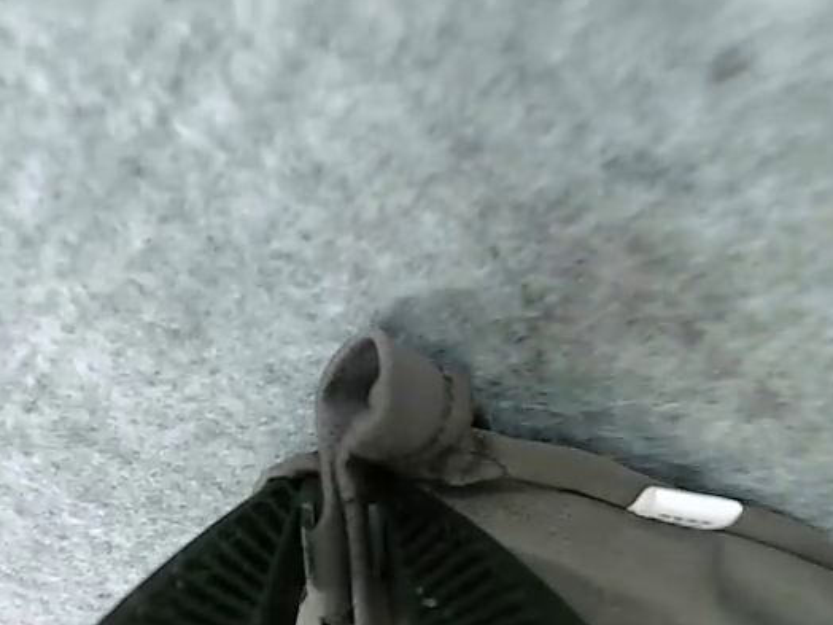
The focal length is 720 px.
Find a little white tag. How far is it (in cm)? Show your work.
Pixel: (685, 508)
Opposite edges: (636, 501), (738, 517)
Size in the image = sqrt((738 - 636)**2 + (517 - 501)**2) = 103 px
Actual size ~ 1.9 cm
Distance from the camera = focal length * actual size / size in the image = 720 * 1.9 / 103 = 13.3 cm
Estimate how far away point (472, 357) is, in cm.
12.2
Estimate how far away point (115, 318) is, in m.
0.13
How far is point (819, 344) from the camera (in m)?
0.11
